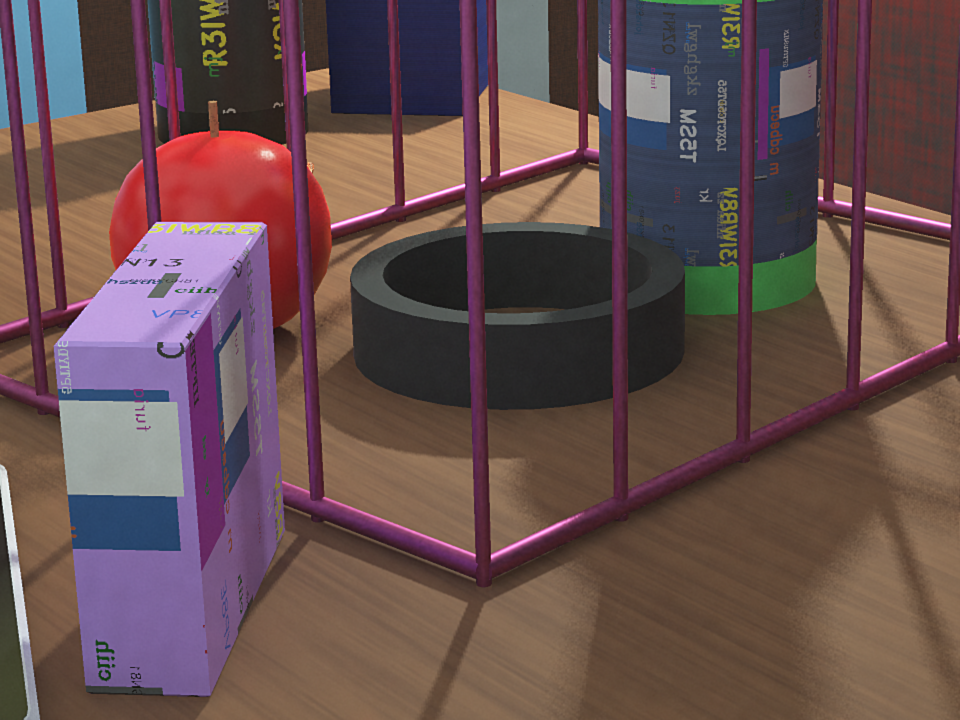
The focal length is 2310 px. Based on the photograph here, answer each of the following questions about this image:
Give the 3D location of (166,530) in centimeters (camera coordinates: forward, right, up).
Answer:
(45.7, -6.2, -3.4)

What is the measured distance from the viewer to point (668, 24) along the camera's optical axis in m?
0.66

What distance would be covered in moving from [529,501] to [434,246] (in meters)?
0.14

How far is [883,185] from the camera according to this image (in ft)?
3.51

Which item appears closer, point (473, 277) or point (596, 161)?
point (473, 277)

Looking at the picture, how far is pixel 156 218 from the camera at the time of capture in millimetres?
564

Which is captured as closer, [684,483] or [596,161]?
[684,483]

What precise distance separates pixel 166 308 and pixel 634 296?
0.640ft

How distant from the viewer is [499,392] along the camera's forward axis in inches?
24.21

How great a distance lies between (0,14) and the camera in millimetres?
585

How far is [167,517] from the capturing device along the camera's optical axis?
0.46 metres

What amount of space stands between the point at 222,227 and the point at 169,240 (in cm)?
1.4

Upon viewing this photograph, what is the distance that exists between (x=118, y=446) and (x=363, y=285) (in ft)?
0.65

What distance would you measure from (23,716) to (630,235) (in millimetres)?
289

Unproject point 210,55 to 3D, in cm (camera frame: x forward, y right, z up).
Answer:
(86.5, -10.1, 11.4)

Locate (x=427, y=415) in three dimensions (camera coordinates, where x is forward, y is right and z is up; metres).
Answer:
(0.614, -0.014, -0.015)

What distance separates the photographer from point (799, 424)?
23.23 inches

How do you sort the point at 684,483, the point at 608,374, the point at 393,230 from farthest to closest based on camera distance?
the point at 393,230, the point at 608,374, the point at 684,483

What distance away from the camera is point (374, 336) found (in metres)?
0.63

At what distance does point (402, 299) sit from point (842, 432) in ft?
0.41

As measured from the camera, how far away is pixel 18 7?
4.136ft

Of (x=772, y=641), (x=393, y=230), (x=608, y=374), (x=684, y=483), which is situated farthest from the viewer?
(x=393, y=230)

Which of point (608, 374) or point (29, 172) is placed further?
point (29, 172)
